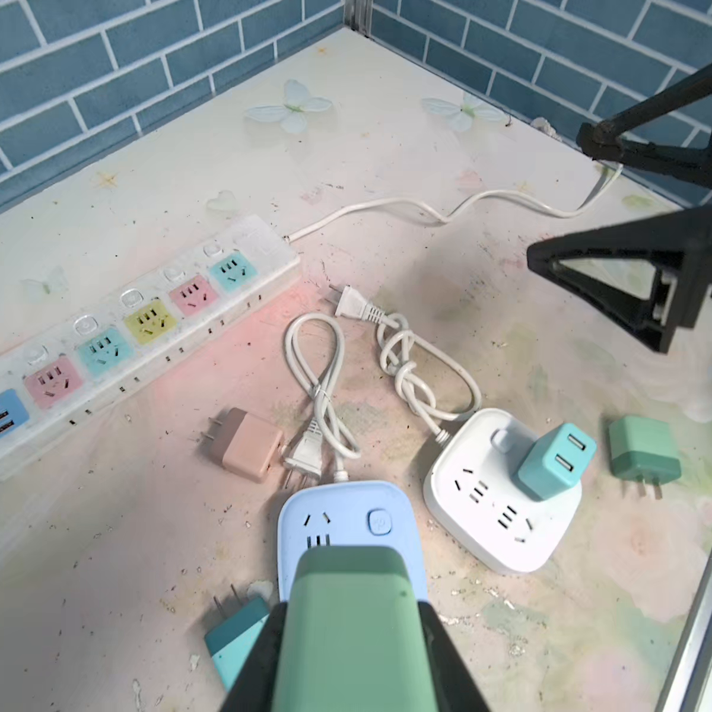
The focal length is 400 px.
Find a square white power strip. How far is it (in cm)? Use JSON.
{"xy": [30, 396], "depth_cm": 30.2}
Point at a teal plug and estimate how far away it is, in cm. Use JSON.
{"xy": [556, 461], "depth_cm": 26.1}
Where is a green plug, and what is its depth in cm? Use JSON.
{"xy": [644, 448], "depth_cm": 32.4}
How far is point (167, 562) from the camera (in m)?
0.286
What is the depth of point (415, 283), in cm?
41.2
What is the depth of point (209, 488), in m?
0.310
